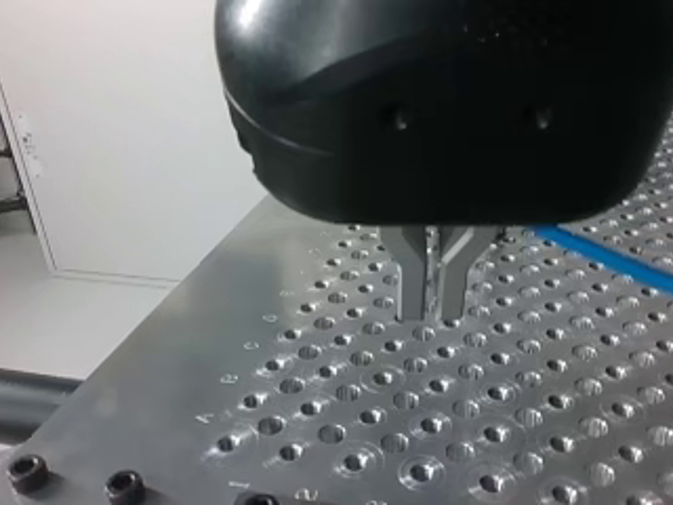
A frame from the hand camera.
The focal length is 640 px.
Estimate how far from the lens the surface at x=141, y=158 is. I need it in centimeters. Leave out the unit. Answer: 147.4
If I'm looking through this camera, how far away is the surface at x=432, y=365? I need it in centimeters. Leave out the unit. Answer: 22.8
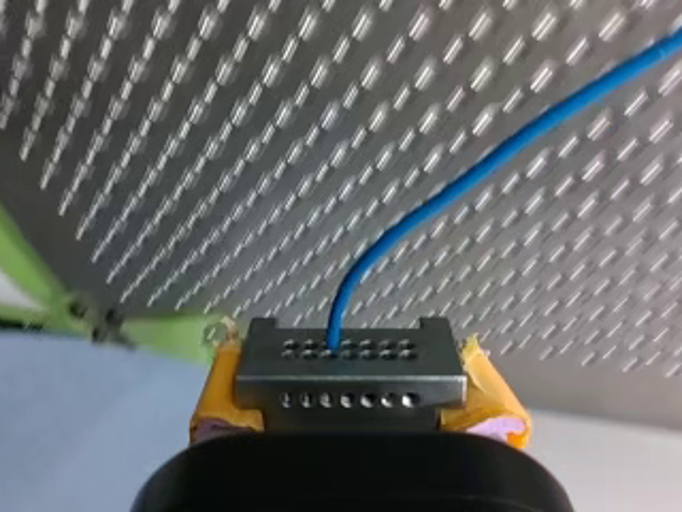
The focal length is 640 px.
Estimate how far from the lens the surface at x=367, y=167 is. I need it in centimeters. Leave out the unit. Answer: 27.5
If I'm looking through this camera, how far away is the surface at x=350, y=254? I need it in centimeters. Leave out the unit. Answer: 32.3
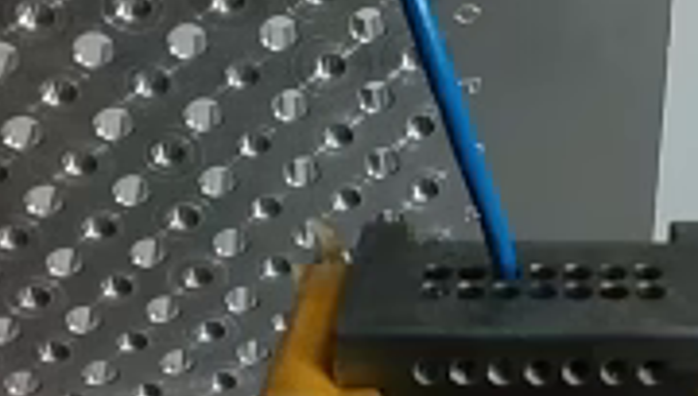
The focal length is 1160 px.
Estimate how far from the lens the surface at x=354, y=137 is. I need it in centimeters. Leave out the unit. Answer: 28.4
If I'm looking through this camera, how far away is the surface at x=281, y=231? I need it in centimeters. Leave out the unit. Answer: 30.1
